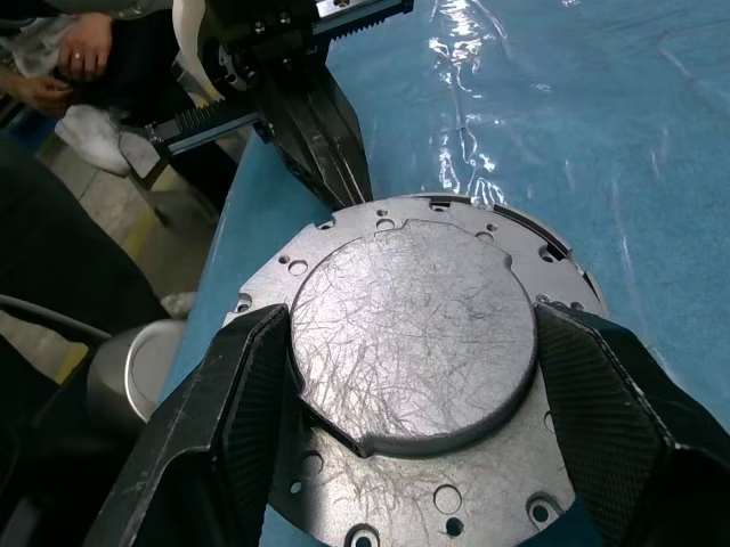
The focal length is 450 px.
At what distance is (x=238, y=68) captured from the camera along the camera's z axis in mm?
182

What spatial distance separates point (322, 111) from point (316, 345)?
4.68 inches

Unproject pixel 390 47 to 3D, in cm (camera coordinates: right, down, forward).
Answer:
(2.2, -16.1, 31.6)

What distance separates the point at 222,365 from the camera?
0.073 meters

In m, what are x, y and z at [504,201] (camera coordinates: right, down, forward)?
(0.061, -0.032, 0.192)

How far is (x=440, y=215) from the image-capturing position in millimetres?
126

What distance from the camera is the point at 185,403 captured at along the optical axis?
66mm

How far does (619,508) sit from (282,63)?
0.605 ft

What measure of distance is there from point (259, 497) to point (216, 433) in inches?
0.77

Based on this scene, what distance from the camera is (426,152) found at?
0.232 m

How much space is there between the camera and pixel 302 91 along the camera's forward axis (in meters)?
0.187

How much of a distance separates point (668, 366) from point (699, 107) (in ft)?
0.426

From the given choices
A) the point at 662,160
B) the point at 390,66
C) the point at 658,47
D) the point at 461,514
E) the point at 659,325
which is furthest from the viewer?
the point at 390,66

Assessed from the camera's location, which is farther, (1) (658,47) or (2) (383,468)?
(1) (658,47)

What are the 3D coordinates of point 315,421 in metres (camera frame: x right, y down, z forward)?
(-0.009, 0.029, 0.092)

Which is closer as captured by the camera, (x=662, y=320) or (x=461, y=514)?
(x=461, y=514)

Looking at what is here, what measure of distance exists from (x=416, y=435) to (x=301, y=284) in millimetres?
46

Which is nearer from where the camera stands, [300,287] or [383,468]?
[383,468]

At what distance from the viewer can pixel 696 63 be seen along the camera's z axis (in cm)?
21.2

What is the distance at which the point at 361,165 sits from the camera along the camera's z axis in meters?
0.175

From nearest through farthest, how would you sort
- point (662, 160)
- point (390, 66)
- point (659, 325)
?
point (659, 325)
point (662, 160)
point (390, 66)

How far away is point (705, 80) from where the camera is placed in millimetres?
203

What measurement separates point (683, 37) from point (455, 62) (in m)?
0.117
